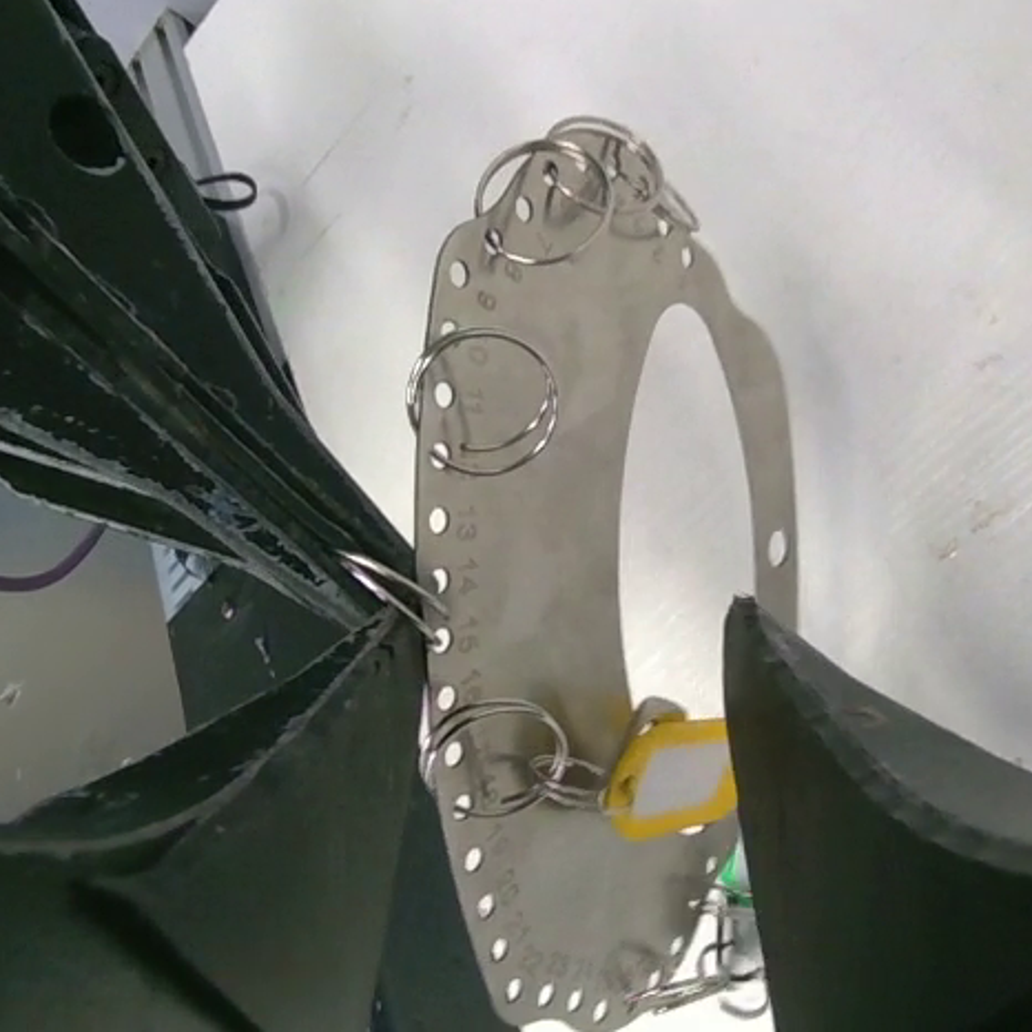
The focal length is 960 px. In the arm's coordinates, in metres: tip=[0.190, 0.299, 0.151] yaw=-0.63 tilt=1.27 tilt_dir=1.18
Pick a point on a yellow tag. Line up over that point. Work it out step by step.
Yellow tag: at (669, 782)
Spot straight below the gripper: (879, 701)
Error right in the picture ≈ -0.009 m
Error up in the picture ≈ -0.023 m
Picture right, in the arm's axes = (cos(yaw), sin(yaw)) = (cos(-0.63), sin(-0.63)) = (0.808, -0.589)
Picture up, in the arm's axes = (-sin(yaw), cos(yaw)) = (0.589, 0.808)
Move = error right * picture right + error up * picture up = -0.009 * (0.808, -0.589) + (-0.023) * (0.589, 0.808) = (-0.021, -0.013) m
New position = tip + move = (0.190, 0.299) + (-0.021, -0.013) = (0.169, 0.286) m
Distance to move = sqrt((-0.021)^2 + (-0.013)^2) = 0.025 m
Lined up before moving (within 0.02 m)? 0.025 >= 0.02, so no
